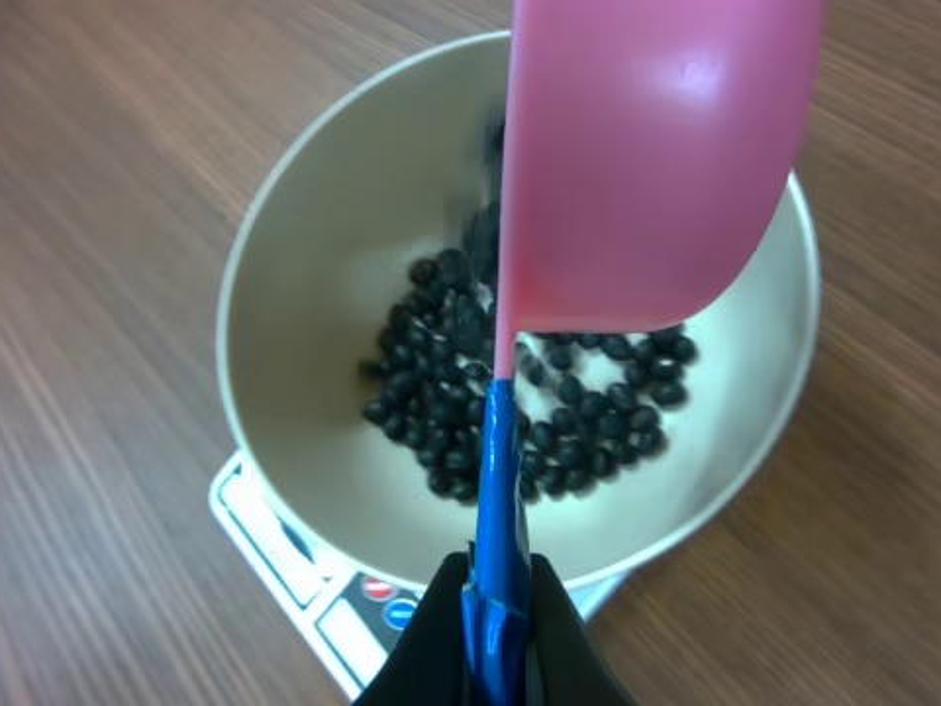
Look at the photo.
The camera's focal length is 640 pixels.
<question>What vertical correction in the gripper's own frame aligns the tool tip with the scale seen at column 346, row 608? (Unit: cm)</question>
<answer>The up/down offset of the scale seen at column 346, row 608 from the tool axis, in the tool frame, is 11.9 cm down.</answer>
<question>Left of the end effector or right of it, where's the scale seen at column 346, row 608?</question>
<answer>To center on the scale seen at column 346, row 608, the arm must translate left.</answer>
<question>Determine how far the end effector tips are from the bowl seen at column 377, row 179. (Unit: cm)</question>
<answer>Straight-line range from the fingertips to the bowl seen at column 377, row 179: 16.8 cm.</answer>
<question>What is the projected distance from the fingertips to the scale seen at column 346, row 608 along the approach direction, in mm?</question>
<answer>Only counting the approach direction, the scale seen at column 346, row 608 is forward of the fingertip plane by 108 mm.</answer>
